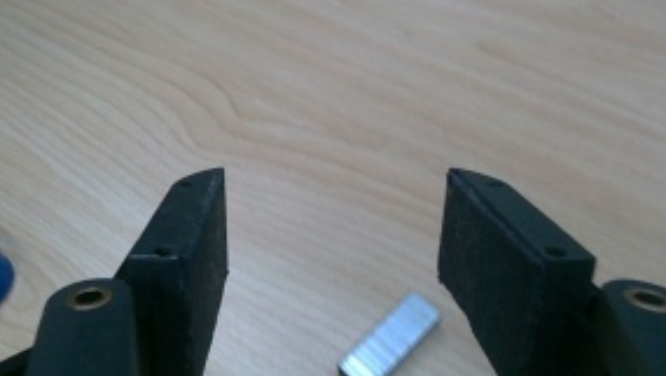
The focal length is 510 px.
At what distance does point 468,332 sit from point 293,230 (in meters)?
0.072

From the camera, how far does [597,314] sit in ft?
0.235

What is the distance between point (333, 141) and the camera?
225mm

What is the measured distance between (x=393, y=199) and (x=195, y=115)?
0.342ft

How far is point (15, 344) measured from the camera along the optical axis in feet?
0.558

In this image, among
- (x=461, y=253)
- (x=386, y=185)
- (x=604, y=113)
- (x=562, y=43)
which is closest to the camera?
(x=461, y=253)

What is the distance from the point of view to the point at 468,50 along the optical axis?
26.2 cm

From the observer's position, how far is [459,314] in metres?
0.175

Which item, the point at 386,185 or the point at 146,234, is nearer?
the point at 146,234

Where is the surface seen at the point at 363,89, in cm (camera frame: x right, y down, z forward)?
(1.4, -4.7, 24.6)

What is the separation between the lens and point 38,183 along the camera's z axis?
0.216 metres

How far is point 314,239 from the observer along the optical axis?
0.637 feet

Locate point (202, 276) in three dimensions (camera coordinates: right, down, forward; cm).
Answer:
(-2.1, 1.4, 7.9)

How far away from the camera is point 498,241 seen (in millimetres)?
83

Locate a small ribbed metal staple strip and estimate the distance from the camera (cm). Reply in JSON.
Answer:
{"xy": [389, 344], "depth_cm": 16.2}

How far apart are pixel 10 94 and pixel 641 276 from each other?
296 millimetres

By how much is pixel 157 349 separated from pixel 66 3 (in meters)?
0.308
